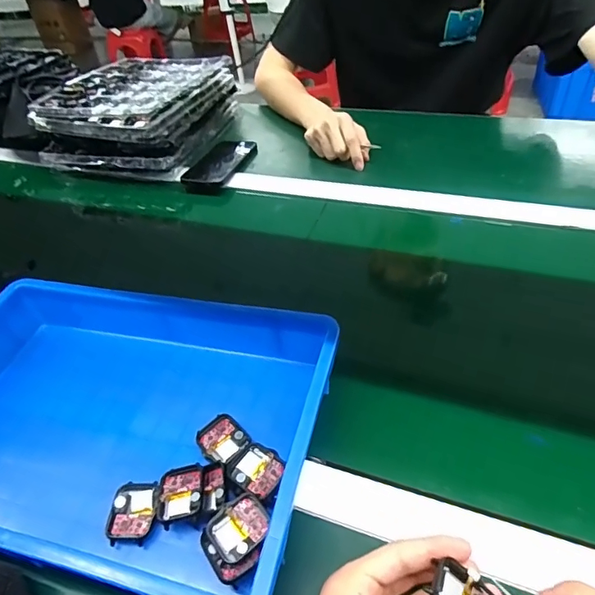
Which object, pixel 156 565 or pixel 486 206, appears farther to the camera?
pixel 486 206

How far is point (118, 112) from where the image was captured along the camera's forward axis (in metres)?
0.779

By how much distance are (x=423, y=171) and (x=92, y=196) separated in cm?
59.7

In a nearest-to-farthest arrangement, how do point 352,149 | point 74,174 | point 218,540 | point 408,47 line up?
point 218,540, point 352,149, point 74,174, point 408,47

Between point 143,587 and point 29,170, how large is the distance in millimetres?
990

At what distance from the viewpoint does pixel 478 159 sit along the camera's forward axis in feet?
2.640

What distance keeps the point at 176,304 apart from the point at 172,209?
40.2cm

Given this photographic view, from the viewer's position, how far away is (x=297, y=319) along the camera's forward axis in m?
0.440

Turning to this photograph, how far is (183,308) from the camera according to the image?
1.543ft

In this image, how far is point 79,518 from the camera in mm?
370

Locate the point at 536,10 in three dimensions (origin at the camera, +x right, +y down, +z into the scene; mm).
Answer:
(412, -495, 807)

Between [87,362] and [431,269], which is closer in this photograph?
[87,362]

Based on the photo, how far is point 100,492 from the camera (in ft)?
1.258

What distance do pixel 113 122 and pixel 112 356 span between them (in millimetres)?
466

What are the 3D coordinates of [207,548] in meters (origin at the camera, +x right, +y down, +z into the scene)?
(-0.064, 0.179, 0.334)

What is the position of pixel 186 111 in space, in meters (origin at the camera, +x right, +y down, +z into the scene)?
(-0.192, -0.323, 0.811)

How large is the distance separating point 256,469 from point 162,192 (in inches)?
22.41

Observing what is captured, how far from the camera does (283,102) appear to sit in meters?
0.899

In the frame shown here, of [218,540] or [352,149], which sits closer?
[218,540]

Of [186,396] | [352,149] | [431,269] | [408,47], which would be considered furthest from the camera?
[431,269]

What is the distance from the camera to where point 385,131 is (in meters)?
0.840

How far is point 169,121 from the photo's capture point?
2.569 feet

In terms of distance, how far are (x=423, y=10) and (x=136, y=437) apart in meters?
0.907
